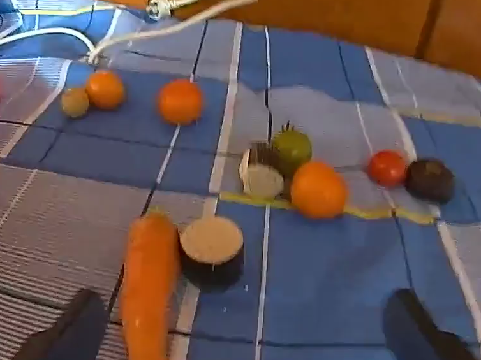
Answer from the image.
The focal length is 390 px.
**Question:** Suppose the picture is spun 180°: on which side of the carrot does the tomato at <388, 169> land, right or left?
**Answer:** left

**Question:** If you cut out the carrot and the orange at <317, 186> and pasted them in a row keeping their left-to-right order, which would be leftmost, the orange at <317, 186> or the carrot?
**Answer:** the carrot

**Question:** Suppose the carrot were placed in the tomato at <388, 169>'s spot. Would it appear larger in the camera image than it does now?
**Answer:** no

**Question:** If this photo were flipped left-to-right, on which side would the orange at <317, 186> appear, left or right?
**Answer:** left

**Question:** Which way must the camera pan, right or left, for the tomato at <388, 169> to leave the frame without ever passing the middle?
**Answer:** left

